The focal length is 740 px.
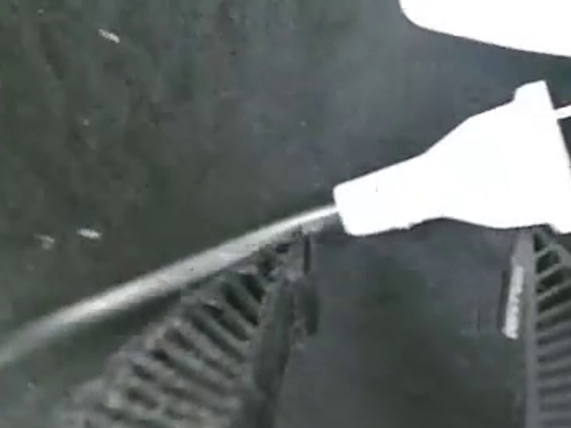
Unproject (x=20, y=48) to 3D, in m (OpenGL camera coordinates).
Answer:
(-0.048, 0.031, -0.140)

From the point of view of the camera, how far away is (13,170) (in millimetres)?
151

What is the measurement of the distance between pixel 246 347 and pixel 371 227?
0.042 metres

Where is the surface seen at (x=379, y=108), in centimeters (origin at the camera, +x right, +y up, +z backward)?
(1.6, 1.8, -12.6)

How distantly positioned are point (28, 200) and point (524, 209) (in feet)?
0.316

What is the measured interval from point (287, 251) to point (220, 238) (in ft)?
0.090

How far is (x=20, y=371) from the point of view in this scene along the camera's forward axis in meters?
0.174

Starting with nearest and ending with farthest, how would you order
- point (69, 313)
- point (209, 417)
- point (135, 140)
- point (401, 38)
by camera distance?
point (209, 417) → point (401, 38) → point (135, 140) → point (69, 313)

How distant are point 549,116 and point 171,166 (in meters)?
0.070

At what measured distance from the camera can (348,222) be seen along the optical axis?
5.35 inches

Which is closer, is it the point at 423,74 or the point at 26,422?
the point at 423,74

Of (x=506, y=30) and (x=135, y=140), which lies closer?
(x=506, y=30)

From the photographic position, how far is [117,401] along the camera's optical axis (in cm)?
9.3

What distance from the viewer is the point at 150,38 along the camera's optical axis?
5.22 inches

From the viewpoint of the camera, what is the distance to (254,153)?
0.449 ft

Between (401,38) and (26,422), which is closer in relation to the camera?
(401,38)

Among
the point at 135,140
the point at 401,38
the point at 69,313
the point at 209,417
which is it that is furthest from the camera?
the point at 69,313

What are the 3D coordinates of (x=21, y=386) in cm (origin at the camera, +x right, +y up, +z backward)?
(-5.8, -3.8, -17.5)

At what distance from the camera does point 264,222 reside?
0.142 meters

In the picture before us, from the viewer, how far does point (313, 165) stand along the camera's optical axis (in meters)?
0.135

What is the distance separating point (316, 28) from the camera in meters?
0.124

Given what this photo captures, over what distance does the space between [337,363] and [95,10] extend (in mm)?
82

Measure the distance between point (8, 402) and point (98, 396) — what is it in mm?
96
